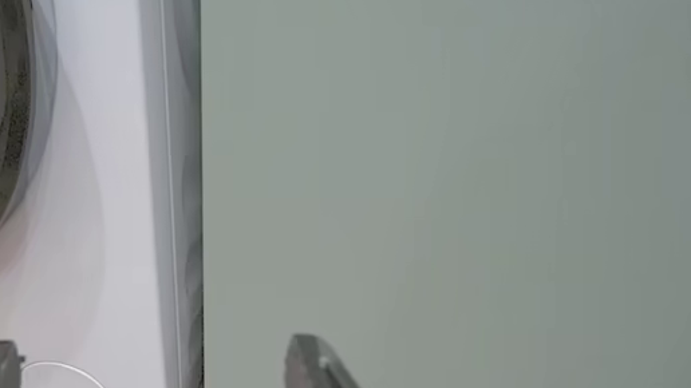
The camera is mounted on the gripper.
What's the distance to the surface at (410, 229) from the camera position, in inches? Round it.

roughly 21 in

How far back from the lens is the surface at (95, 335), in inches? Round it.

roughly 23 in

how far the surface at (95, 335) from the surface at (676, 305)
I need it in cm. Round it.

roughly 47 cm

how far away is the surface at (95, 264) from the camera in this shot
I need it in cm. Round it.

roughly 53 cm

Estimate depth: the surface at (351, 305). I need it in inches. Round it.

roughly 22 in

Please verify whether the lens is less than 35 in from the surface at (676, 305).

yes

